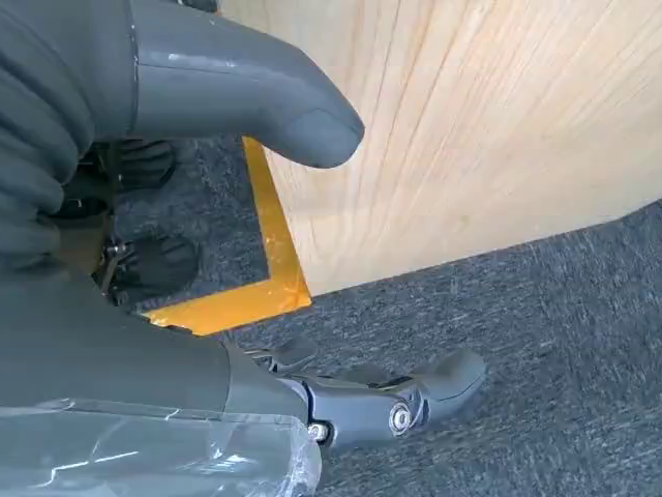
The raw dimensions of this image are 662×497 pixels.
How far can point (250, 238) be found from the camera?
73.2 centimetres

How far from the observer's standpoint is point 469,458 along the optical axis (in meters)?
0.64

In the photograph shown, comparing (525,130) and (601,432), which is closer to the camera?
(525,130)

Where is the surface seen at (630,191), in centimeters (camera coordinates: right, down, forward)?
(36.8, -7.1, 51.9)

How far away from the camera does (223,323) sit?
0.70 meters

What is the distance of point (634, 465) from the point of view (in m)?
0.62

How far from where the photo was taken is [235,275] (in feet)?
2.35

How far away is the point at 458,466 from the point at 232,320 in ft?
1.32

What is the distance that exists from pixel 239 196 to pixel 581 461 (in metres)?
0.67

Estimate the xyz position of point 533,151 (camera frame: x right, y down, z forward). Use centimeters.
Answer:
(14.6, -7.0, 31.2)

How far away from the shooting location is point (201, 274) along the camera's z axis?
71.8cm

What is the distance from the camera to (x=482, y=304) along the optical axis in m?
0.69

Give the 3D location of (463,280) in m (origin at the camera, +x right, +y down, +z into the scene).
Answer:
(0.213, 0.050, 0.700)

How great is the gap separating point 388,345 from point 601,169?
1.302 ft

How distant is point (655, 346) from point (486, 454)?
1.049 feet

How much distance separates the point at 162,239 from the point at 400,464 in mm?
499

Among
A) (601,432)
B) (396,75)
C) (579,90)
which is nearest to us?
(396,75)

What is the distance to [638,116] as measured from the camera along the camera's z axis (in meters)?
0.29

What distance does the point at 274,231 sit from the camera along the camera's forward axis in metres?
0.73

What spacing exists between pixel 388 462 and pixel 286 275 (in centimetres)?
31.8

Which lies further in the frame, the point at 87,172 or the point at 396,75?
the point at 87,172

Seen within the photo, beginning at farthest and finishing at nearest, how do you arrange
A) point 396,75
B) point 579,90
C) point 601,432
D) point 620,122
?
point 601,432 > point 620,122 > point 579,90 > point 396,75
